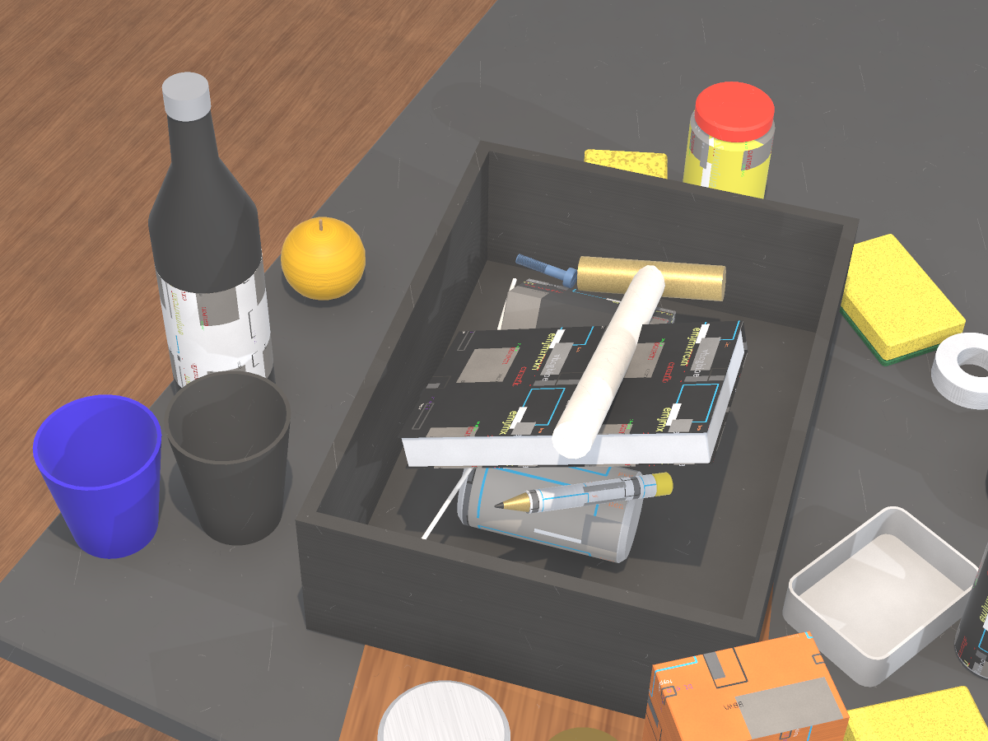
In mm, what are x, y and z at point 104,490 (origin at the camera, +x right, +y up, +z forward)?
(-261, -80, 1213)

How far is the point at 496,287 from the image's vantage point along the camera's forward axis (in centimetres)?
147.7

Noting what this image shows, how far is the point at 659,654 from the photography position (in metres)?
1.145

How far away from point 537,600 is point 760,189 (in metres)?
0.492

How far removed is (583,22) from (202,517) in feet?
2.282

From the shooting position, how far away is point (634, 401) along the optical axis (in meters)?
1.180

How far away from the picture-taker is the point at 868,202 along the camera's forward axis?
1.564 m

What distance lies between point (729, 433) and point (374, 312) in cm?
30.4

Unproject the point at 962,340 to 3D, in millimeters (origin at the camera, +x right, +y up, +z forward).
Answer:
(368, 24, 1423)

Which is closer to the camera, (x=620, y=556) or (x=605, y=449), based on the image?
(x=605, y=449)

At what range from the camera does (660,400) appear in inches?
46.24

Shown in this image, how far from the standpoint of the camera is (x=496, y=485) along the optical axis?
125.7 cm

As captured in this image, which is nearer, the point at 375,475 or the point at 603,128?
the point at 375,475

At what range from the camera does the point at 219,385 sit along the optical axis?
127.4cm

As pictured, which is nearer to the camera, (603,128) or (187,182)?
(187,182)

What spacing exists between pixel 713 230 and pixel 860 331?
0.499ft

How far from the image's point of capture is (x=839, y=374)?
1422mm
